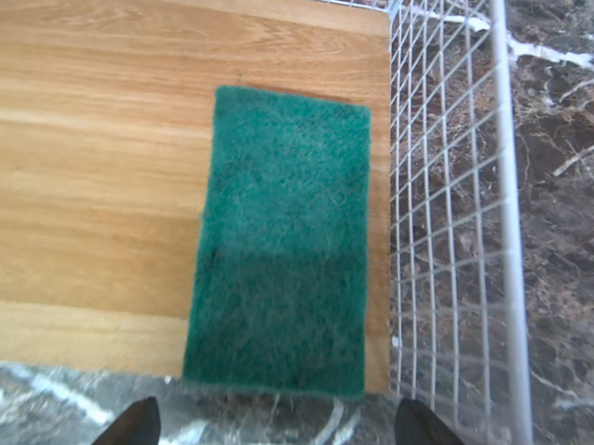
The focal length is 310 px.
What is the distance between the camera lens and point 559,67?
220 millimetres

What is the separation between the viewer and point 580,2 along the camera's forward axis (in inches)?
9.38

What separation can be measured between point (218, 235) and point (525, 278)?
0.544ft

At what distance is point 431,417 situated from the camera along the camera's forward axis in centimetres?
8.5

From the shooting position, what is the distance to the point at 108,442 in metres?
0.069

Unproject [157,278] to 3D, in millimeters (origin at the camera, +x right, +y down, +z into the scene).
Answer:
(-62, 23, 133)

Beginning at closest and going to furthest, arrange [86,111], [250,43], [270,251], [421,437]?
[421,437], [270,251], [86,111], [250,43]

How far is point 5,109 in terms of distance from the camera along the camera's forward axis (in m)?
0.140

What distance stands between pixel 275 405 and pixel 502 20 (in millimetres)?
159

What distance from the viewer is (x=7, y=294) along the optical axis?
0.397 ft

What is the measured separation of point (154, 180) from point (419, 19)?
0.156 meters

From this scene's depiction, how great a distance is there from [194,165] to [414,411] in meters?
0.127

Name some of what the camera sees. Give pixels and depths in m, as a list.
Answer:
- shelf (63,144): 0.141 m

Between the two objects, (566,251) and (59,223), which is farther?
(566,251)

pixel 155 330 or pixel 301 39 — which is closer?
pixel 155 330

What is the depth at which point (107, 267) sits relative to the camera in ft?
0.429

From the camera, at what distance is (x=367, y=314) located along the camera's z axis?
145 mm

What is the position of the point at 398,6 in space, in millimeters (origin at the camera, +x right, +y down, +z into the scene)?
(56, -113, 187)
